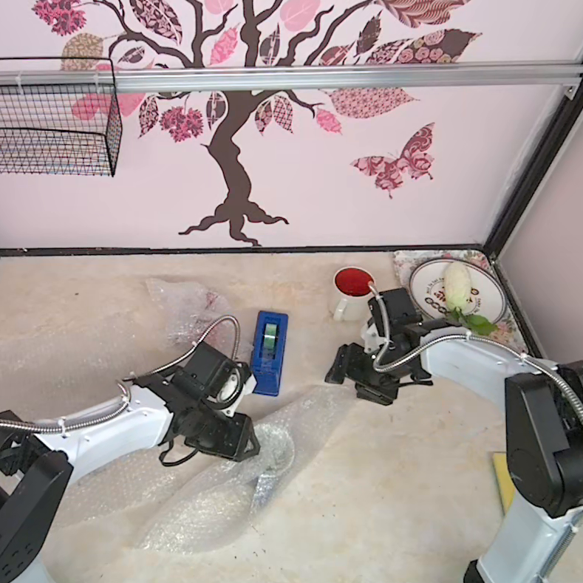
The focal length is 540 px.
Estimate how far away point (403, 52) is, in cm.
94.1
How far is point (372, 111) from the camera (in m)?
1.03
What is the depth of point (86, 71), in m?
0.94
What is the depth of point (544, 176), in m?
1.09
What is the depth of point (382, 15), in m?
0.89
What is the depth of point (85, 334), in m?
1.08
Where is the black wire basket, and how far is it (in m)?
(48, 130), 0.806 m
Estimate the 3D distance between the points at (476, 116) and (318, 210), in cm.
36.2
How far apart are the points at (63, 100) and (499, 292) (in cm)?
94.3
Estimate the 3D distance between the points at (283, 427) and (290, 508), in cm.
13.3
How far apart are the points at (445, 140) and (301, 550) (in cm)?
83.0
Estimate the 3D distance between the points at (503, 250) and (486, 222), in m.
0.08
